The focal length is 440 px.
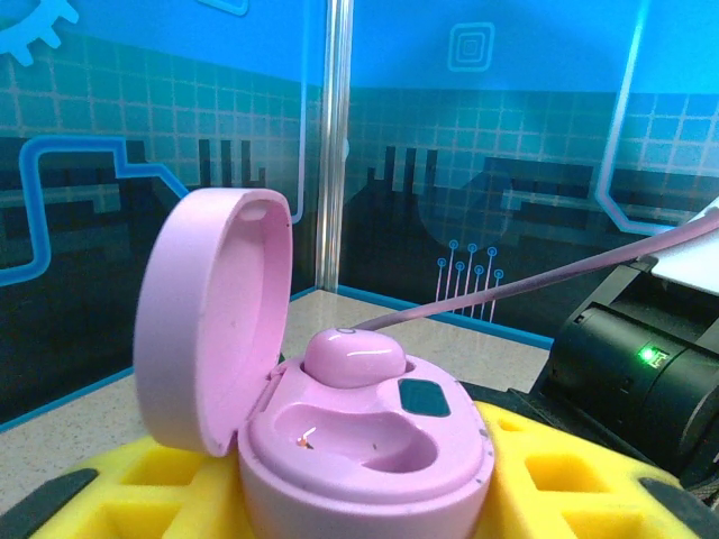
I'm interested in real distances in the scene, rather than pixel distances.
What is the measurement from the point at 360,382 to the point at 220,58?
682 millimetres

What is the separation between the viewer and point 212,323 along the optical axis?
0.066 metres

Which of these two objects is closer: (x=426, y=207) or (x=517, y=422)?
(x=517, y=422)

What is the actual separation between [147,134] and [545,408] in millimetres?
567

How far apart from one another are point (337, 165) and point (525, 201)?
375 mm

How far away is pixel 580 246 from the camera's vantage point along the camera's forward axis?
72.5 cm

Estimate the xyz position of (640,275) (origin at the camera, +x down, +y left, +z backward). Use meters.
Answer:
(0.003, -0.130, -0.200)

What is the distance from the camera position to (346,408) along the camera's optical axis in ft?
0.240

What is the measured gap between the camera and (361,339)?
8.7 cm

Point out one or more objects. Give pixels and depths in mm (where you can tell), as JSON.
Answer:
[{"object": "pink charging case", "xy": [371, 448], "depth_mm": 68}, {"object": "lid", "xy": [208, 321]}]

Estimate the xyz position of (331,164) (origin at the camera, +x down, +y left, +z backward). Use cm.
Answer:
(-21.4, 5.6, -89.9)

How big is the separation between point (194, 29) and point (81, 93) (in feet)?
0.625

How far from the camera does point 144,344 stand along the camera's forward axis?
0.050m

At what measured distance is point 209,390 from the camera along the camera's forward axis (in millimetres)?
62

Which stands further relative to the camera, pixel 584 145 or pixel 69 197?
pixel 584 145

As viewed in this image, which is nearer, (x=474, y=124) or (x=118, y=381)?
(x=118, y=381)

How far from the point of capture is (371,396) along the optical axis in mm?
77

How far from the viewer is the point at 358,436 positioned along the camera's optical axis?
70 mm
